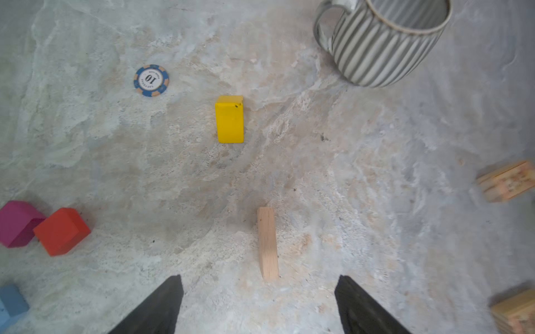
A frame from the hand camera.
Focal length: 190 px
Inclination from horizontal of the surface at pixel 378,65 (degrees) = 83
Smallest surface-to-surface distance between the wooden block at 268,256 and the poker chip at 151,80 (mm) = 175
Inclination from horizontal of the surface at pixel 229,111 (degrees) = 42
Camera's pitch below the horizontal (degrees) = 73
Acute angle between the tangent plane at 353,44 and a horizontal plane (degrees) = 83
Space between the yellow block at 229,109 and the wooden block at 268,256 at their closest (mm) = 76
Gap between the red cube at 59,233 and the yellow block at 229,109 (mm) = 152
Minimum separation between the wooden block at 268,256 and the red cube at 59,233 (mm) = 165
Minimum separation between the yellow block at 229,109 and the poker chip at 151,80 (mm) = 71
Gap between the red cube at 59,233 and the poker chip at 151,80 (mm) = 134
